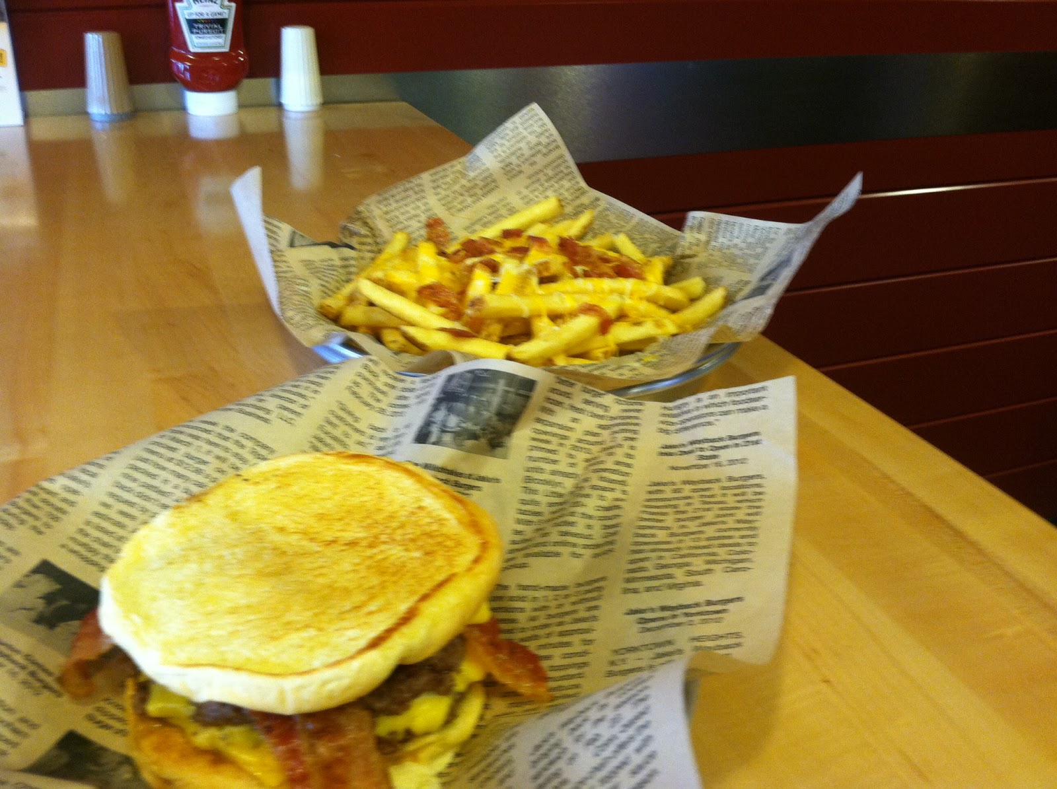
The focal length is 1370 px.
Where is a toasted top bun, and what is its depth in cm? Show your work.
Location: (299, 582)
Endpoints: (100, 623), (499, 541)
Apparent size = sqrt((499 - 100)^2 + (623 - 541)^2) = 407 px
Real size ≈ 12.2 cm
Depth = focal length * real size / apparent size = 1370 * 12.2 / 407 = 41.1 cm
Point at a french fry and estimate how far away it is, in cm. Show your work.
Location: (621, 290)
Endpoints: (540, 285), (690, 300)
Apparent size = sqrt((690 - 540)^2 + (300 - 285)^2) = 151 px
Real size ≈ 6.3 cm
Depth = focal length * real size / apparent size = 1370 * 6.3 / 151 = 57.2 cm
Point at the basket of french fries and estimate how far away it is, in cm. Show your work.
Location: (528, 269)
Endpoints: (258, 261), (791, 278)
Apparent size = sqrt((791 - 258)^2 + (278 - 261)^2) = 533 px
Real size ≈ 22.9 cm
Depth = focal length * real size / apparent size = 1370 * 22.9 / 533 = 58.9 cm
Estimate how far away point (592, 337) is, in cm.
55.3
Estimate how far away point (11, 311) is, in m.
0.599
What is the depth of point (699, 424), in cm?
48.3
